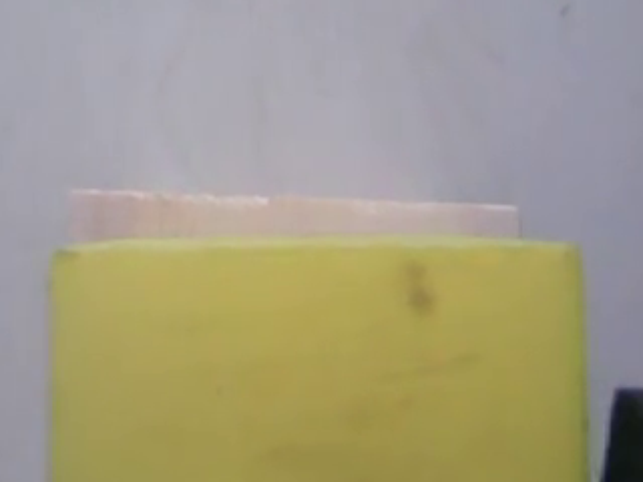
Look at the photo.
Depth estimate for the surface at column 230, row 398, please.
10.7cm

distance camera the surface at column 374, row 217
17.5cm

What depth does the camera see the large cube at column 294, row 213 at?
17.4cm

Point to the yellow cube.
column 314, row 480

